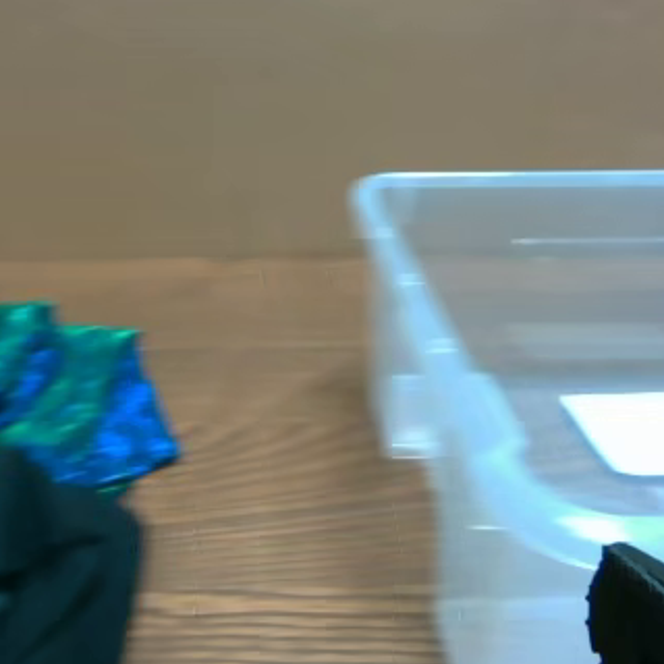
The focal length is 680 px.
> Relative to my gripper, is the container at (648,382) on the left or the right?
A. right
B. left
A
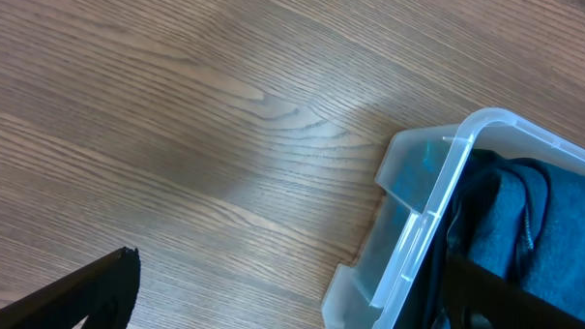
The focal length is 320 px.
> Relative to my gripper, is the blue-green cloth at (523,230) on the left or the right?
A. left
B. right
B
